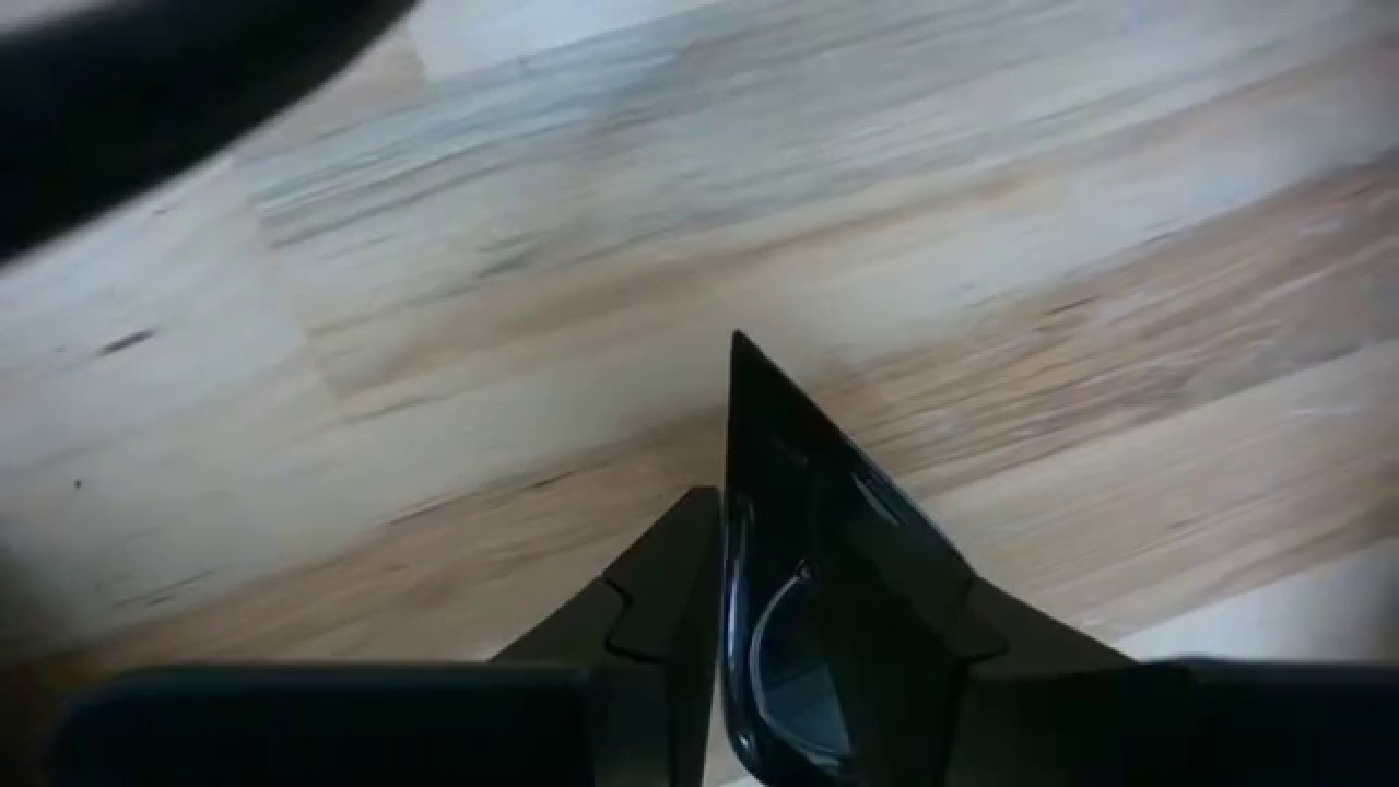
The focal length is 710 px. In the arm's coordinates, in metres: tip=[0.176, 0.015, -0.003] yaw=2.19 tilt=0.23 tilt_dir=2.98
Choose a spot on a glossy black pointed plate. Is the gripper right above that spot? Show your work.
Glossy black pointed plate: at (814, 556)
Spot straight below the gripper: (769, 524)
Offset right in the image ≈ 0.003 m
Offset up in the image ≈ -0.001 m
Image right, in the arm's axes = (cos(yaw), sin(yaw)) = (cos(2.19), sin(2.19)) = (-0.580, 0.814)
Image up, in the arm's axes = (-sin(yaw), cos(yaw)) = (-0.814, -0.580)
Move = offset right × image right + offset up × image up = 0.003 × (-0.580, 0.814) + (-0.001) × (-0.814, -0.580) = (-0.001, 0.003) m
Goal = tip + move = (0.176, 0.015) + (-0.001, 0.003) = (0.175, 0.018) m
Length of the move = √((-0.001)² + 0.003²) = 0.003 m
Lined up (within 0.02 m)? 0.003 < 0.02, so yes
